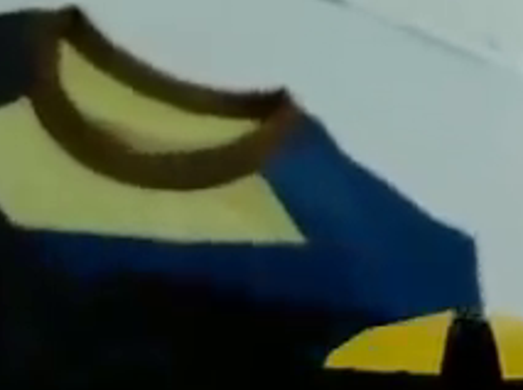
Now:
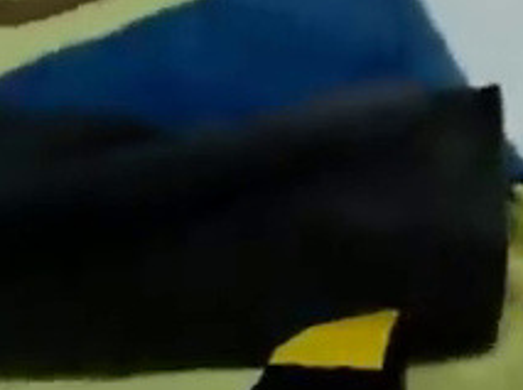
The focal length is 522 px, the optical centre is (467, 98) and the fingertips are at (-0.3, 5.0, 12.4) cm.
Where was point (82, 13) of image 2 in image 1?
[163, 198]
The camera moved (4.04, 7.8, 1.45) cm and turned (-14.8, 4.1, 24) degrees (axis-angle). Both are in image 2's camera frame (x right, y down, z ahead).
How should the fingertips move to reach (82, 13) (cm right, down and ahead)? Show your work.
Same point in image 1: (163, 198)
Lens distortion: too large to triangulate
Estimated depth ~ 16.9 cm
Right of the camera ~ -15.8 cm
Down from the camera ~ -3.5 cm
Offset = (right, down, depth) - fingertips = (-15.8, -3.5, 16.9) - (-0.3, 5.0, 12.4) = (-15.5, -8.5, 4.5) cm
Between the fingers? no
